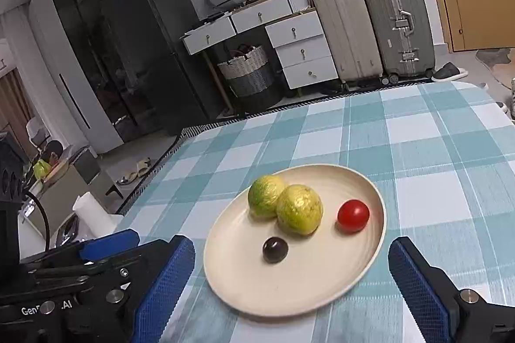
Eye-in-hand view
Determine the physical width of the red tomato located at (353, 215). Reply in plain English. My estimate is 35 mm.
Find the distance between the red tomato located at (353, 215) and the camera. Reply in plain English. The depth is 293 mm.
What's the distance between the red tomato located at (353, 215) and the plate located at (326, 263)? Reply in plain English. Approximately 61 mm.
